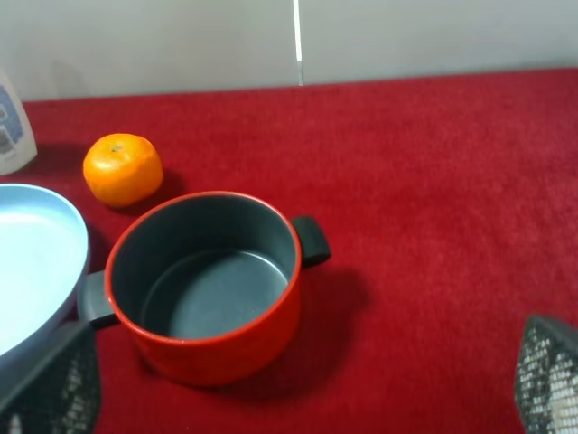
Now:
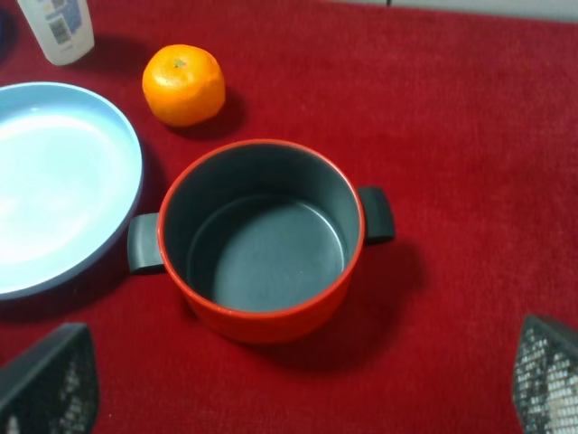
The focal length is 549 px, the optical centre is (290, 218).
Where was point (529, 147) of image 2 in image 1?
[442, 174]
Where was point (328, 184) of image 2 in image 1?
[263, 225]
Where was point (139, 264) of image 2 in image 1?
[90, 317]
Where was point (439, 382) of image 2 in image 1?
[399, 386]
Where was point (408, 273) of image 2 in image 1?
[353, 295]
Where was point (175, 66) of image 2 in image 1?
[112, 150]
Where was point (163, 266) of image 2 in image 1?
[113, 315]
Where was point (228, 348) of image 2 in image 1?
[190, 394]
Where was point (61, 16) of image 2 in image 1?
[3, 127]
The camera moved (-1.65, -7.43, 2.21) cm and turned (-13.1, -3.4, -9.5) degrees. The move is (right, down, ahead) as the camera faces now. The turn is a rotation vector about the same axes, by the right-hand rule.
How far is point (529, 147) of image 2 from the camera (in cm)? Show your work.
In image 1: (442, 174)
Lens distortion: small
Corrected for the turn = (442, 174) rotated by (13.1, 3.4, 9.5) degrees = (501, 72)
Parallax in y = 72 - 147 = -75 px
Pixels from centre = 72 - 218 = -146 px
Depth = (focal length · move down - pixels from centre · move ahead) / parallax = (549 · (-7.43) - (-146) · 2.21) / (-75) = (-4079.07 - (-322.66)) / (-75) = -3756.41 / (-75) = 50.1 cm
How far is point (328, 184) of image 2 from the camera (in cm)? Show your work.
In image 1: (263, 225)
Lens distortion: small
Corrected for the turn = (263, 225) rotated by (13.1, 3.4, 9.5) degrees = (305, 96)
Parallax in y = 96 - 184 = -88 px
Pixels from centre = 96 - 218 = -122 px
Depth = (focal length · move down - pixels from centre · move ahead) / parallax = (549 · (-7.43) - (-122) · 2.21) / (-88) = (-4079.07 - (-269.62)) / (-88) = -3809.45 / (-88) = 43.3 cm
